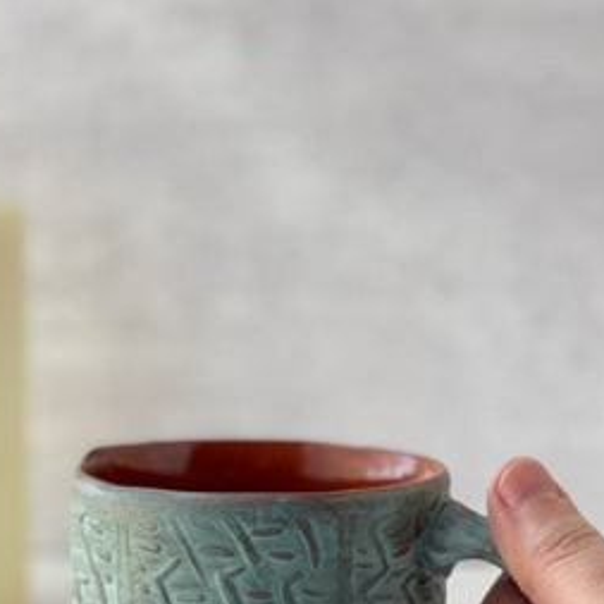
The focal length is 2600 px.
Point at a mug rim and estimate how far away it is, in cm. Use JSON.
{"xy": [287, 452], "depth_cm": 60.8}
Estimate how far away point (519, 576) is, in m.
0.556
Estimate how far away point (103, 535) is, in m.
0.555
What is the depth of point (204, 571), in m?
0.542
